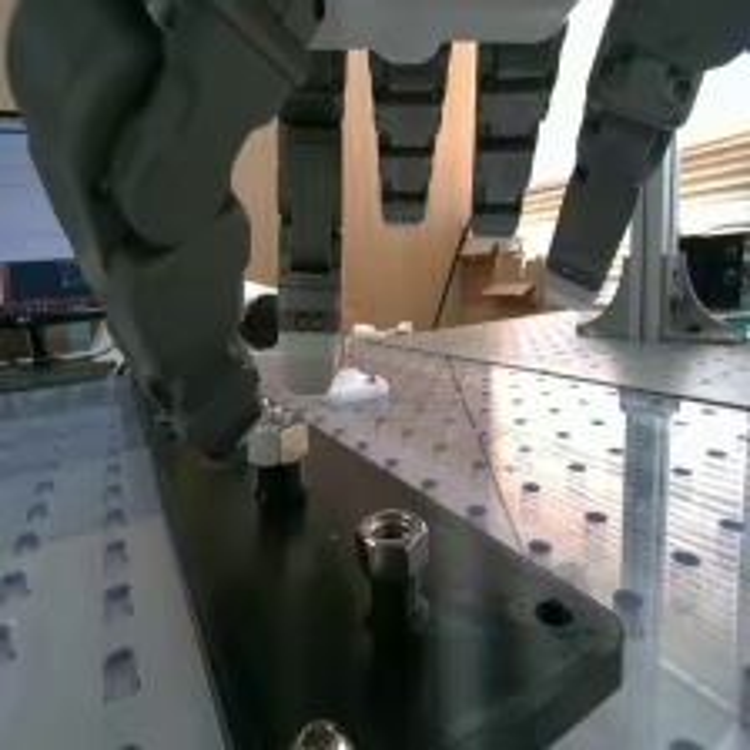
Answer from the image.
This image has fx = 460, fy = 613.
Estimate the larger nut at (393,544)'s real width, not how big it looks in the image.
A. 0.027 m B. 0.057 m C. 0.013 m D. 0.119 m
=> C
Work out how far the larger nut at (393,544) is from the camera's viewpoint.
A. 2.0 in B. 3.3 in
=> B
